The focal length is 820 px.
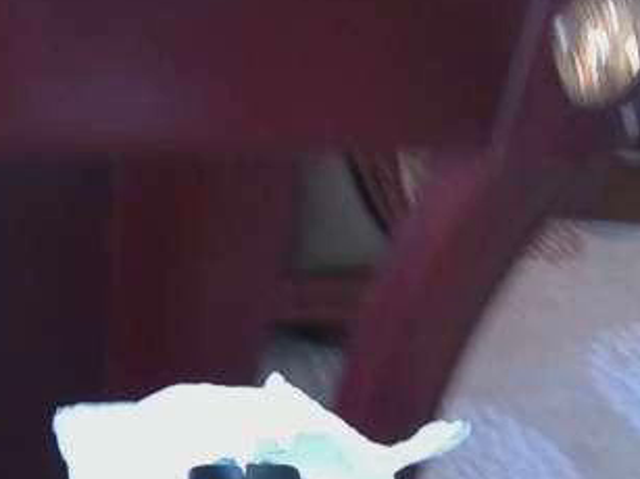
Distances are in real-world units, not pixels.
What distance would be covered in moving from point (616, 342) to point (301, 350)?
0.617 meters

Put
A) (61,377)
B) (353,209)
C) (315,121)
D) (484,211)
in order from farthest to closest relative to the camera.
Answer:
(353,209), (61,377), (484,211), (315,121)

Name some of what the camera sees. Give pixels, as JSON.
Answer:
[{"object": "crumpled white paper scrap", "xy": [240, 421]}]

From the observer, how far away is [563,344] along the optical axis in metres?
1.553

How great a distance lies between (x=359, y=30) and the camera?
33.0 centimetres

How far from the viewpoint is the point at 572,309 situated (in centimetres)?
168.5

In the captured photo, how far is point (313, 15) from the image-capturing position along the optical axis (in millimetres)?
319

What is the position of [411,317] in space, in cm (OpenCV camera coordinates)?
(5.1, 4.6, 48.0)

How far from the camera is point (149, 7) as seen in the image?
295 mm

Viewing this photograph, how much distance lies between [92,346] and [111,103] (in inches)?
20.95

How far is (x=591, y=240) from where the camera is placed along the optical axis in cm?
199.8

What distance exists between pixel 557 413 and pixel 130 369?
2.575 feet

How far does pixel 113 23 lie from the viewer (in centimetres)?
29.3

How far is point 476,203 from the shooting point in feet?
1.357

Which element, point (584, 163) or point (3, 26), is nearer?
point (3, 26)

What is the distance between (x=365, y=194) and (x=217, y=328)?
1.557 feet

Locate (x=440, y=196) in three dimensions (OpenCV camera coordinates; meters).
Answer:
(0.058, -0.021, 0.421)

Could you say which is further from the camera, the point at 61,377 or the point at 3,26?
the point at 61,377
